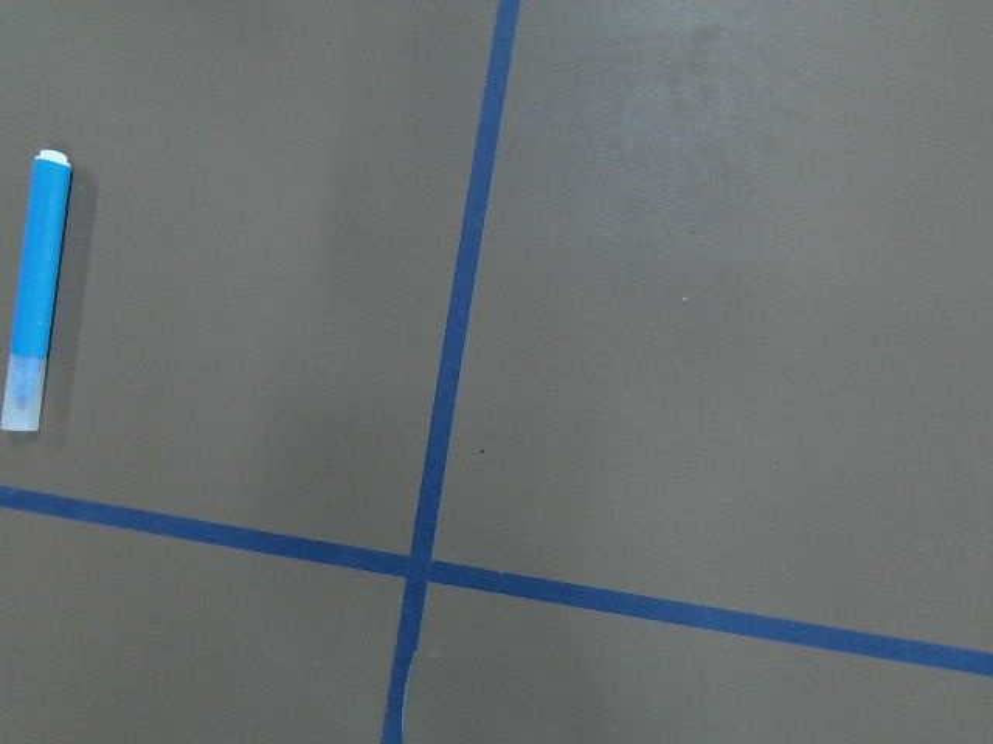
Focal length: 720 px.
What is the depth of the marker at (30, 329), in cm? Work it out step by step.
Actual span ≈ 13.3 cm
Edge pixels: (18, 430), (54, 150)
Apparent span = √((54 - 18)² + (430 - 150)²) = 282 px
Depth = focal length × actual span / apparent span = 720 × 13.3 / 282 = 34.0 cm
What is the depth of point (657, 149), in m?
0.325
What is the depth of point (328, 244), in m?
0.336
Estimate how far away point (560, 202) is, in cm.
32.8
